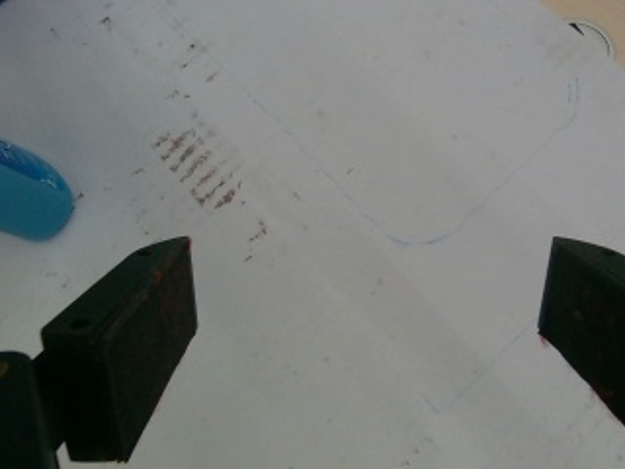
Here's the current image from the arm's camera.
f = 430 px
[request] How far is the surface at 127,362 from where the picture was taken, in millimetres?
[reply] The distance between the lens and the surface at 127,362 is 69 mm.
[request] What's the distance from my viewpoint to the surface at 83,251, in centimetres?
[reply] The surface at 83,251 appears at a camera distance of 30.9 cm.
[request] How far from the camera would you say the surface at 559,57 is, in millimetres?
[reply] Along the camera's viewing axis, the surface at 559,57 is 312 mm out.
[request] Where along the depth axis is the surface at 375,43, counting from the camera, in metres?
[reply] Along the camera's viewing axis, the surface at 375,43 is 0.328 m out.
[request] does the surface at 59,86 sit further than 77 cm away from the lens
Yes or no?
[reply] No
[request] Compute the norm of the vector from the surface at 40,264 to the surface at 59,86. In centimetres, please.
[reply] A straight line from the surface at 40,264 to the surface at 59,86 would be 14.3 cm long.
